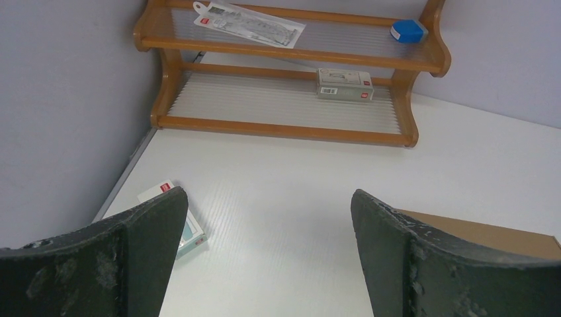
Q: Which sits in front relative to the camera, the small white packet at <192, 231> or the wooden rack at <278, 129>?
A: the small white packet
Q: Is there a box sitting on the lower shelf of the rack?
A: Yes, a small box is sitting towards the right of the lower shelf.
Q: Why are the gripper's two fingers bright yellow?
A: The gripper's fingers are actually black, not bright yellow.
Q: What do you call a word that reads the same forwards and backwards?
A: It is called a palindrome.
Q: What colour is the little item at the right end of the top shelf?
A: It is blue.
